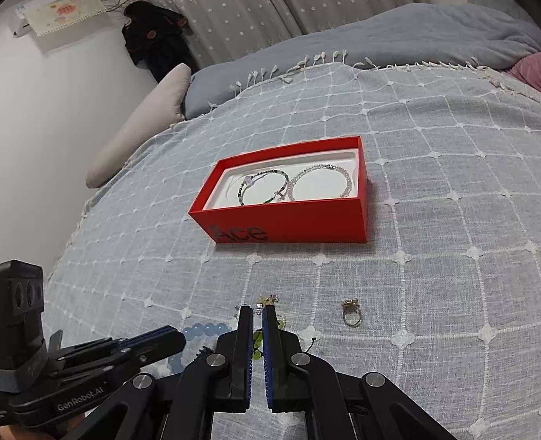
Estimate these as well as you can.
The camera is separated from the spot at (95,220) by 627 millimetres.
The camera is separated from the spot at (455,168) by 212 millimetres.
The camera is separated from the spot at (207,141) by 556 millimetres.
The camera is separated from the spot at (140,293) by 288 millimetres.
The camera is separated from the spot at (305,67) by 573 millimetres.
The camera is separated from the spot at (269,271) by 229 millimetres.
